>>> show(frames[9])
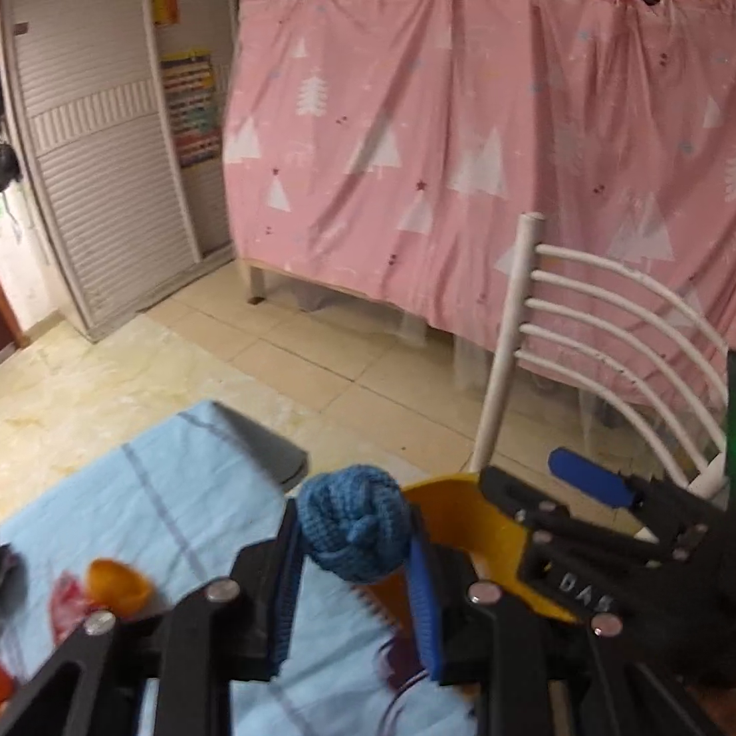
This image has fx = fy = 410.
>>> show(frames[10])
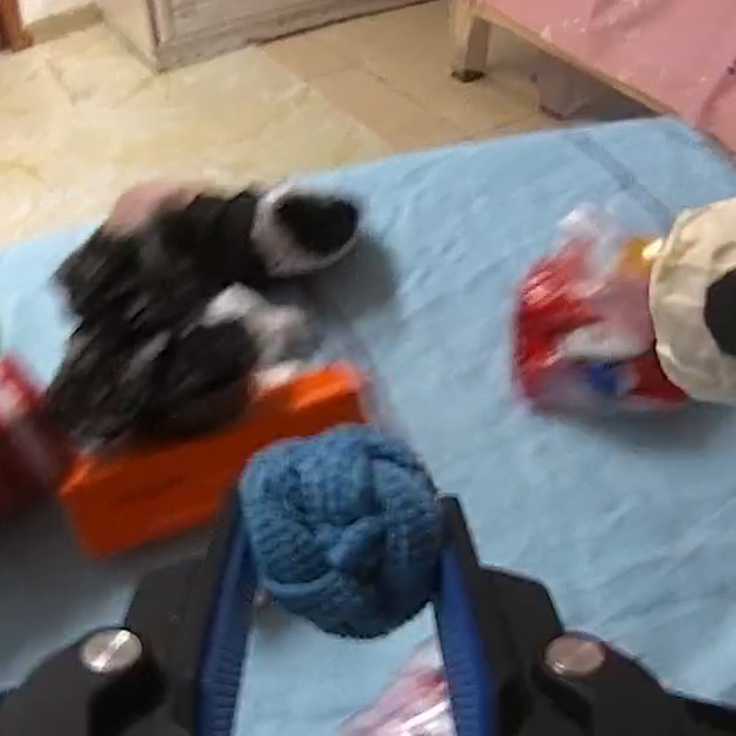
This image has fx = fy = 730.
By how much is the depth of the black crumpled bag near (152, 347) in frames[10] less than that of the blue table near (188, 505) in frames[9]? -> 8.0 cm
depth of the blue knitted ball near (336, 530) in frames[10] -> 10.2 cm
